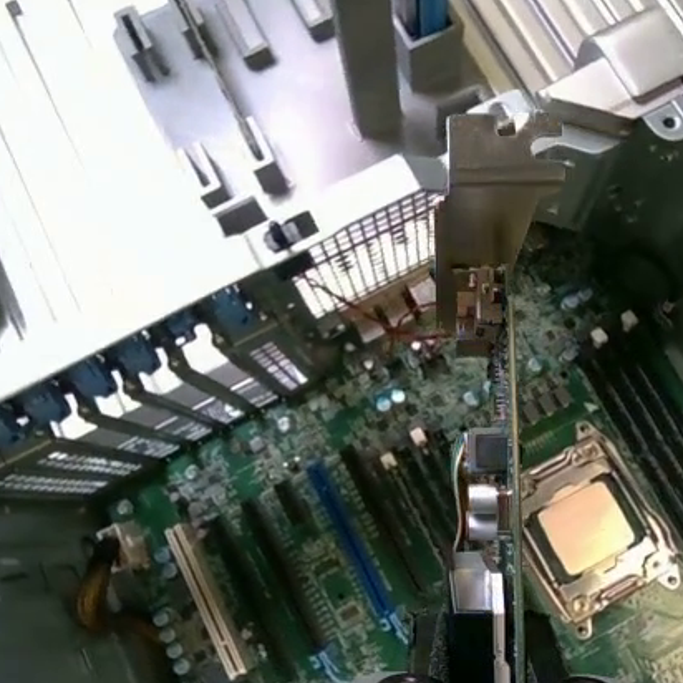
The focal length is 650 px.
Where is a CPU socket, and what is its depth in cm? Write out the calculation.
Location: (597, 539)
Endpoints: (542, 464), (626, 596)
Apparent size = √((626 - 542)² + (596 - 464)²) = 156 px
True size ≈ 8.3 cm
Distance = focal length · true size / apparent size = 650 · 8.3 / 156 = 34.6 cm
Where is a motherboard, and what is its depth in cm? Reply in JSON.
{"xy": [294, 537], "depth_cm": 36.3}
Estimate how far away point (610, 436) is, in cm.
36.9
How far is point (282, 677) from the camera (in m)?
0.347
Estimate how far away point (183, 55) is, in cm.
43.6
